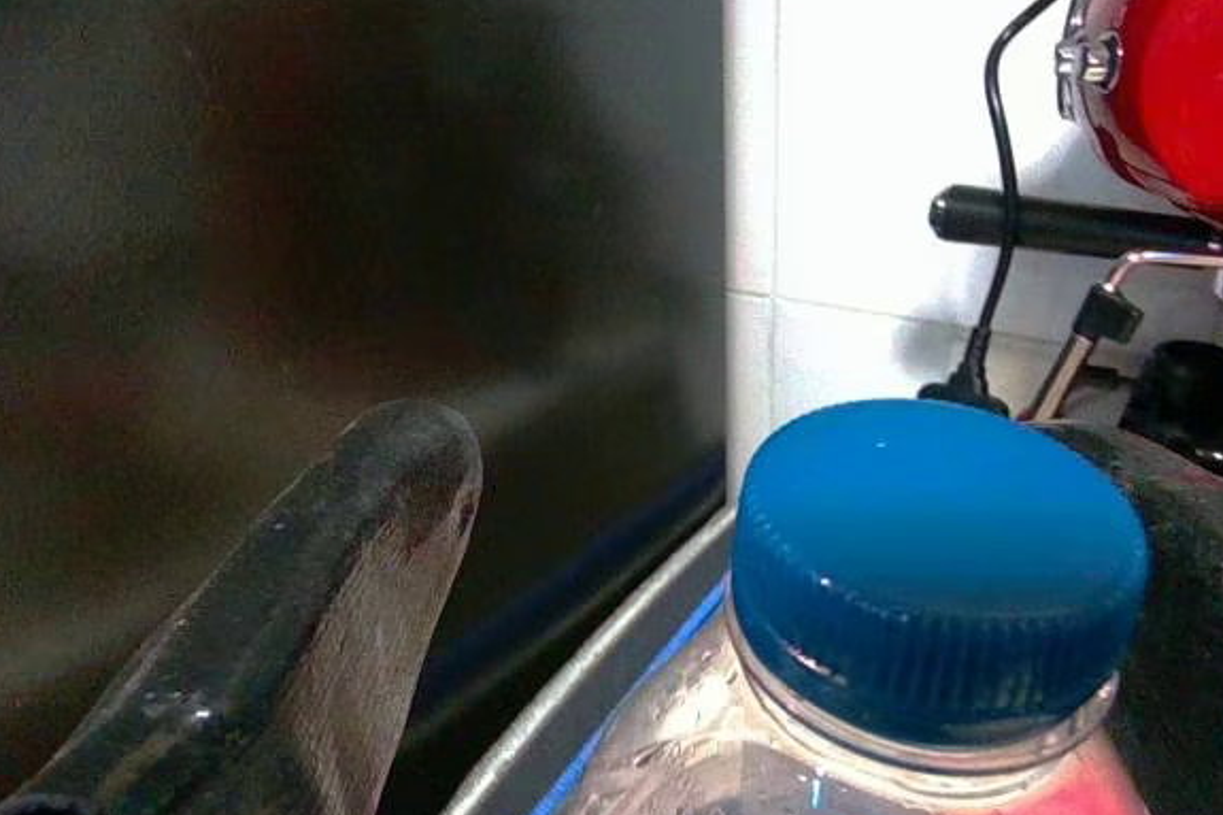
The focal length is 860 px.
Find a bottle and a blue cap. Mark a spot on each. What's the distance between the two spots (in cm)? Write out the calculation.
Bottle: pixel (877, 735), depth ≈ 6.4 cm
Blue cap: pixel (939, 571), depth ≈ 6.2 cm
Gap in the image plane ≈ 1.3 cm
Depth gap = 6.4 − 6.2 = 0.2 cm
Straight-line distance = √(gap in the image plane² + depth gap²) = √(1.3² + 0.2²) = 1.3 cm
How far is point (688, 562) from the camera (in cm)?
54.7
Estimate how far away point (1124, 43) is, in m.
0.271
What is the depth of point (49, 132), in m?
0.234
